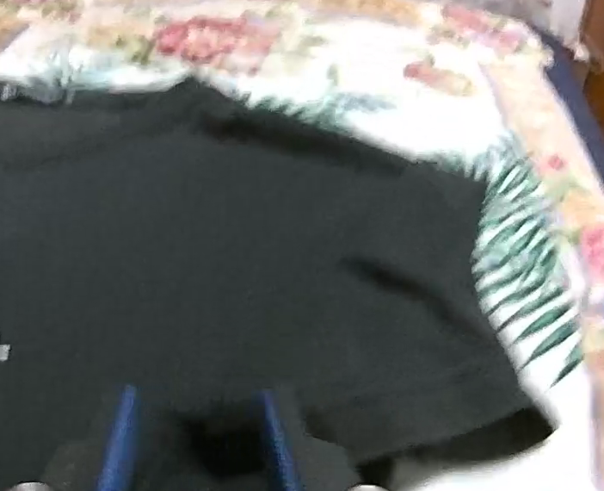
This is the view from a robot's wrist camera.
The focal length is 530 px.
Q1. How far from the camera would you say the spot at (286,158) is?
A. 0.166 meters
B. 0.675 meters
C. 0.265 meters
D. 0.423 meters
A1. C

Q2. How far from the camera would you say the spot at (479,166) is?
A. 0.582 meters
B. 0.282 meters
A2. B

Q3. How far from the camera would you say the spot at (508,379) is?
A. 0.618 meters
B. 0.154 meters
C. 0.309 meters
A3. B

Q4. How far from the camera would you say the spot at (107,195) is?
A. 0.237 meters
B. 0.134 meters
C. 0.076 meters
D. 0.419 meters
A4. A

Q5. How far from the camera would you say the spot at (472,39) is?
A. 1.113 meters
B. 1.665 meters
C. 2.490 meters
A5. A

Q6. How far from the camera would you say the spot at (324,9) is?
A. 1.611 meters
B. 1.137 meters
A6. B

